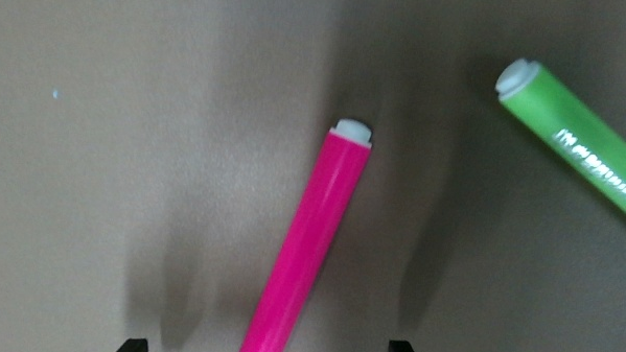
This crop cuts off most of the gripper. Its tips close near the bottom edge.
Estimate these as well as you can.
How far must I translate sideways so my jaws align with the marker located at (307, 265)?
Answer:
Just about 1.5 cm to the right.
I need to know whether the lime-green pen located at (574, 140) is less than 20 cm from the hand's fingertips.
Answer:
Yes.
